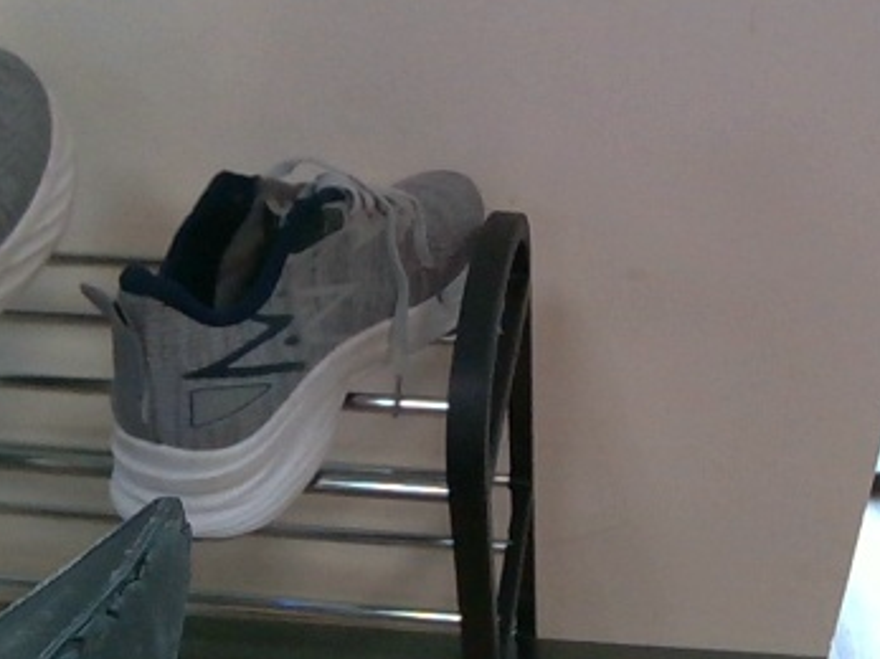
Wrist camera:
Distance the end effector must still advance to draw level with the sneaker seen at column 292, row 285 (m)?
Roughly 0.286 meters.
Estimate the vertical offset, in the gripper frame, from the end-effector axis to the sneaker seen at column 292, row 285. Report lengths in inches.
5.1 inches down.
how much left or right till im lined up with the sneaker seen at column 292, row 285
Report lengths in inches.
4.1 inches left.
